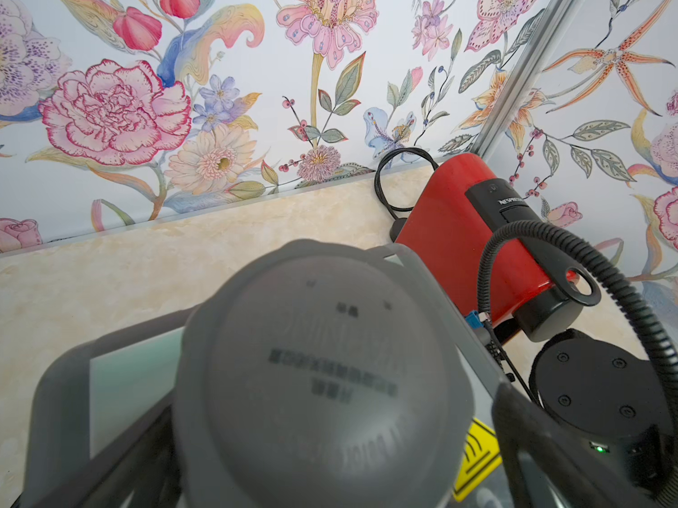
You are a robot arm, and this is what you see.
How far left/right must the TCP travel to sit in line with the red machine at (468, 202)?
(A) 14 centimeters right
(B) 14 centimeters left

A

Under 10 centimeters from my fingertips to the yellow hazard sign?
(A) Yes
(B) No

A

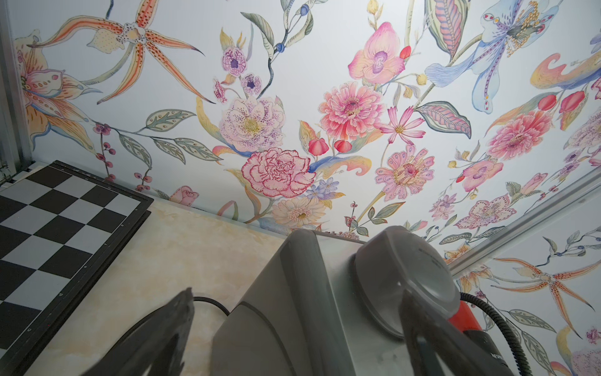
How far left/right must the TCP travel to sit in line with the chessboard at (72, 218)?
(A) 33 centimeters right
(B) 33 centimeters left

B

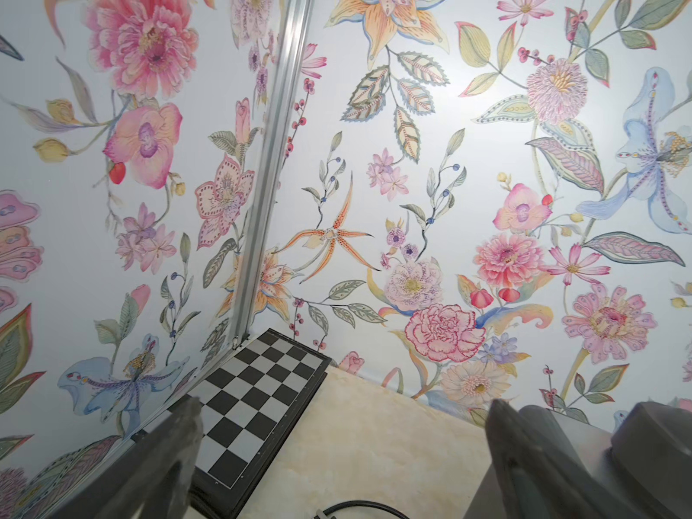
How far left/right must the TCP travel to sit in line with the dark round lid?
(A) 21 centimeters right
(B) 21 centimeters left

A

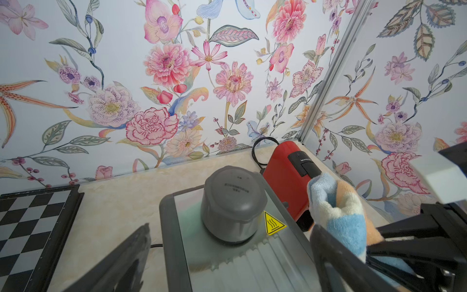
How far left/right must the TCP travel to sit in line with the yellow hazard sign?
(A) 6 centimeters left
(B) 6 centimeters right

B

